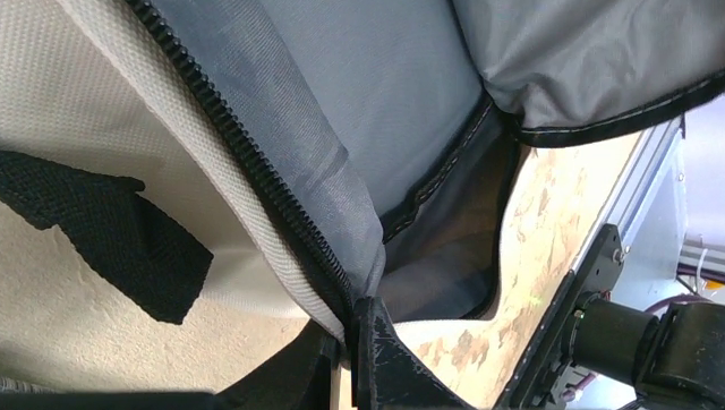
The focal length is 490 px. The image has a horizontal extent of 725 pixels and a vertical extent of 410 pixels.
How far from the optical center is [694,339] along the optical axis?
0.334 metres

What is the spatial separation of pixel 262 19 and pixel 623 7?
159 millimetres

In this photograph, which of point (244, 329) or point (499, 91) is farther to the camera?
point (499, 91)

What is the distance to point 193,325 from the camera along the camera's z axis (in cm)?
18.0

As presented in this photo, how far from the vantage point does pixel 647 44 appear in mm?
195

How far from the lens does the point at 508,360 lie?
1.220 feet

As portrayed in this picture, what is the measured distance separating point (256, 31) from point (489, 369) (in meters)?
0.321

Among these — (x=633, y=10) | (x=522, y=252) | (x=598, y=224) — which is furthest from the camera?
(x=598, y=224)

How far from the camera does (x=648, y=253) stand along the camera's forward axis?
55.8cm

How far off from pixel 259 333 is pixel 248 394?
0.432ft

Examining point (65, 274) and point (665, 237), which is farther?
point (665, 237)

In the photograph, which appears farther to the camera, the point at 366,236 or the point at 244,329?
the point at 244,329

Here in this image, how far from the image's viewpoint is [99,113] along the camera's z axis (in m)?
0.102

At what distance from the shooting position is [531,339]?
39.3cm

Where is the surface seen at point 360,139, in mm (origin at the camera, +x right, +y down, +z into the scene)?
(0, -27, 207)

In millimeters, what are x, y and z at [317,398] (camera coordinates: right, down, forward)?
(-7, 31, 76)

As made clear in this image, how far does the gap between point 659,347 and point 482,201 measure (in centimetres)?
20.8

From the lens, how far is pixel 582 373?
17.09 inches

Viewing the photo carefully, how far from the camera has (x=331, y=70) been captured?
0.188m

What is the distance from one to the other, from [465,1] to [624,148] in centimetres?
31.8

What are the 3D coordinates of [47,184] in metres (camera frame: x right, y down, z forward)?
(-0.066, -0.004, 0.104)

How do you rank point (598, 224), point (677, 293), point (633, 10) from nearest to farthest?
point (633, 10), point (598, 224), point (677, 293)

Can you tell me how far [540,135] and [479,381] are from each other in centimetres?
19.1
